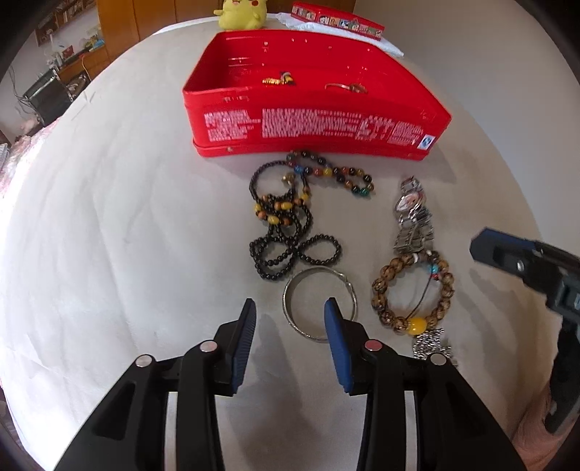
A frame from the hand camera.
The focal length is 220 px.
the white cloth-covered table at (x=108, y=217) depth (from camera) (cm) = 14.6
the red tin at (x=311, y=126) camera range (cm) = 16.2
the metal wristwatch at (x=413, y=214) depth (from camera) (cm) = 15.6
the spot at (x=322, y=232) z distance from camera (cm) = 16.2
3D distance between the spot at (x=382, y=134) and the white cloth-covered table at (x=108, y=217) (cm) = 25.7
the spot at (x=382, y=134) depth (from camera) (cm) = 17.4
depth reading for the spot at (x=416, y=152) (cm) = 19.6
